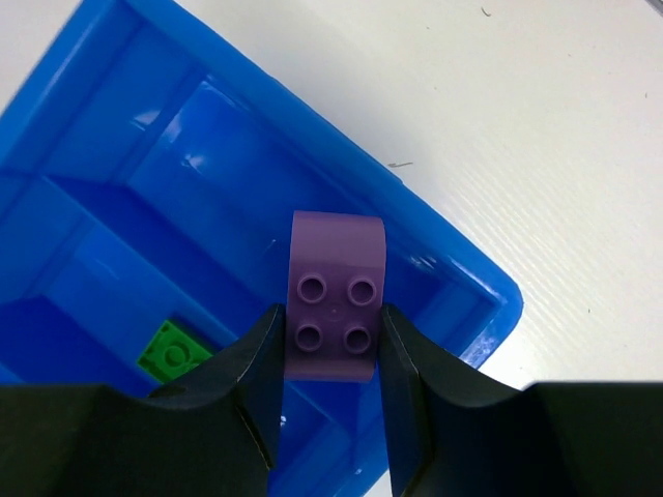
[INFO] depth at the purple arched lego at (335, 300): 14 centimetres
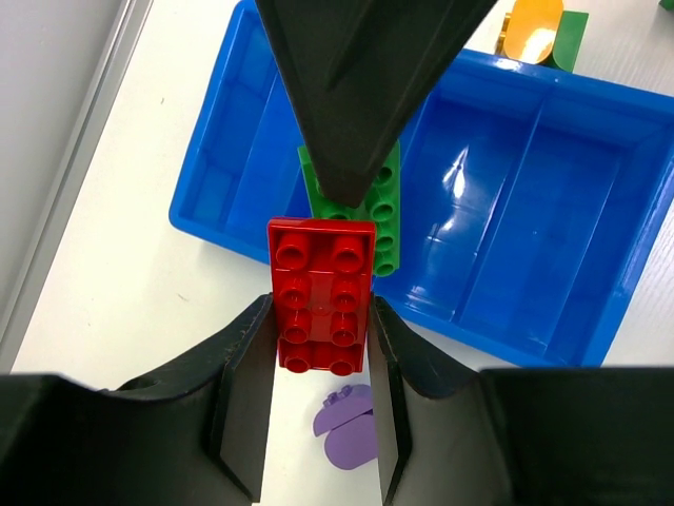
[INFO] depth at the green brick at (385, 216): 14 centimetres
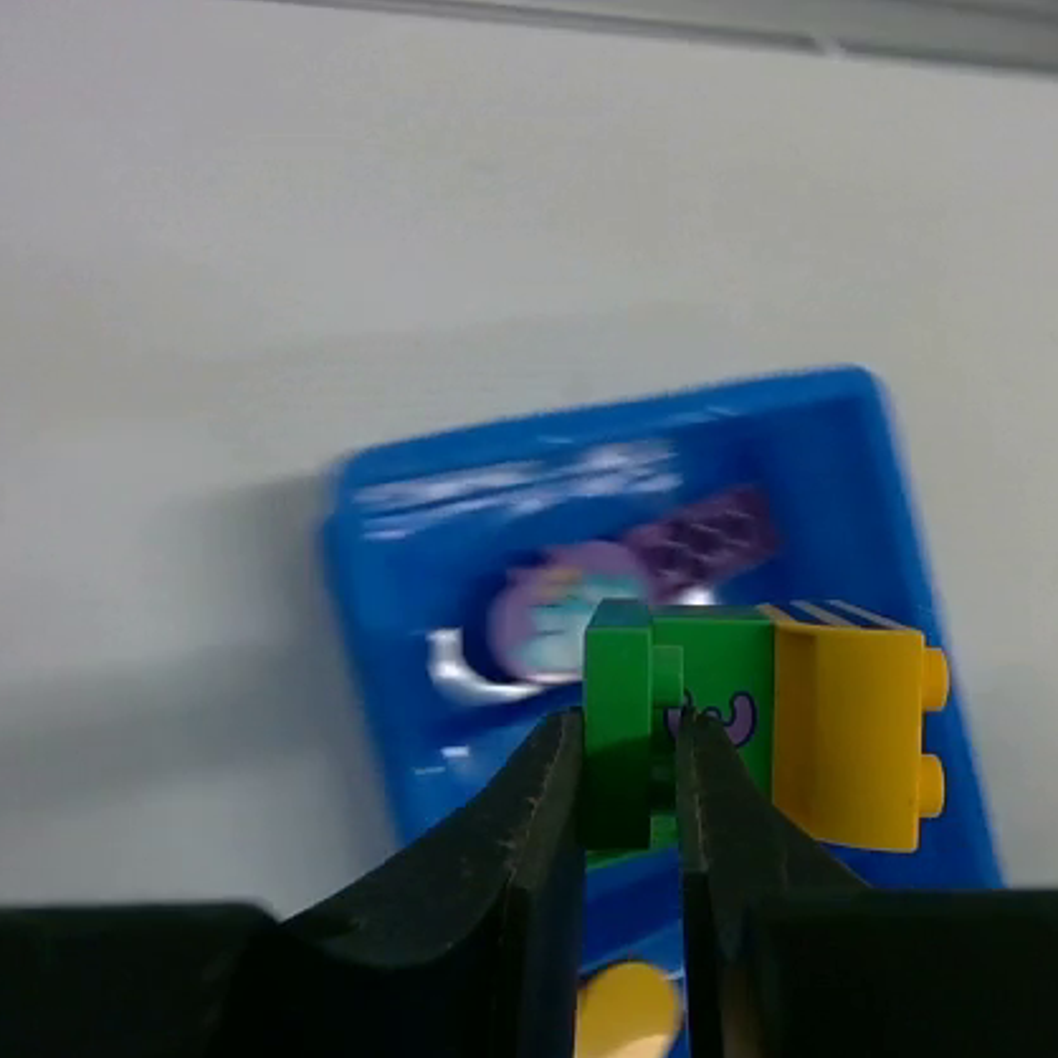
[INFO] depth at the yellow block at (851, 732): 14 centimetres
